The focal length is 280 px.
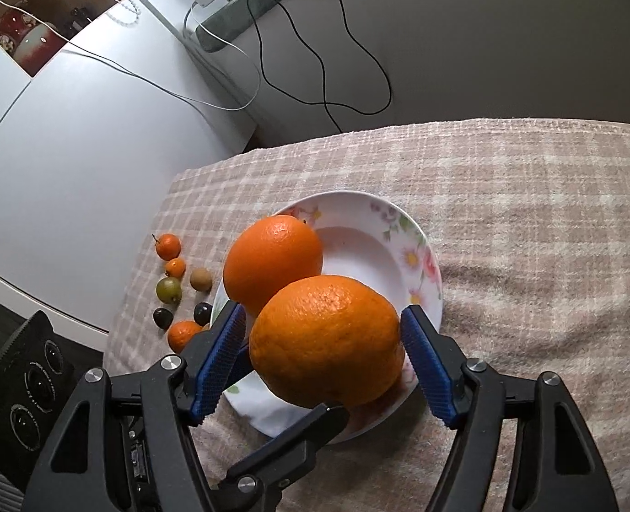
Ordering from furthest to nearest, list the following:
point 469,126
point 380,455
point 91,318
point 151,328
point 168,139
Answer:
point 168,139, point 91,318, point 151,328, point 469,126, point 380,455

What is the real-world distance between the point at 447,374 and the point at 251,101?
2.303 feet

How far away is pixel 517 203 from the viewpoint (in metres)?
0.160

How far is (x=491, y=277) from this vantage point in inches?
6.01

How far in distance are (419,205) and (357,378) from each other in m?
0.145

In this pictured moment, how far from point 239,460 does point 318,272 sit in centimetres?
16.7

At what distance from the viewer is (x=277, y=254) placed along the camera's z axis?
0.563 feet

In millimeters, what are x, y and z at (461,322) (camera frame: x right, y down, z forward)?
(89, 42, 152)

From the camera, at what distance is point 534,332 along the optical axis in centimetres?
12.4

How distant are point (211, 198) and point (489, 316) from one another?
0.361 meters

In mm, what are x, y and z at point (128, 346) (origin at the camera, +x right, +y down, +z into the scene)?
(-275, 139, 336)

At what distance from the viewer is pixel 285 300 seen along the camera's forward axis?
4.59 inches

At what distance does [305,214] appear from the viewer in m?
0.223

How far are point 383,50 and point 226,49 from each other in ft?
1.081

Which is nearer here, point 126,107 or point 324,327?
point 324,327

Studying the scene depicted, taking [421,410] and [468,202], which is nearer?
[421,410]

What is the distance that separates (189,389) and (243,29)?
1.922 ft

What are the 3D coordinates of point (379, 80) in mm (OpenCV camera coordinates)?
(125, -337, 460)

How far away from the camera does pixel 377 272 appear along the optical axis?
7.36 inches

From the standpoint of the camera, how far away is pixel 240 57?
18.81 inches

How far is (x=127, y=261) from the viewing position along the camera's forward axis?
458 millimetres

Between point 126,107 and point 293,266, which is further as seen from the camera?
point 126,107

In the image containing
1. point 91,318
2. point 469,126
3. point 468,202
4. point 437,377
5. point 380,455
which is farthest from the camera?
point 91,318
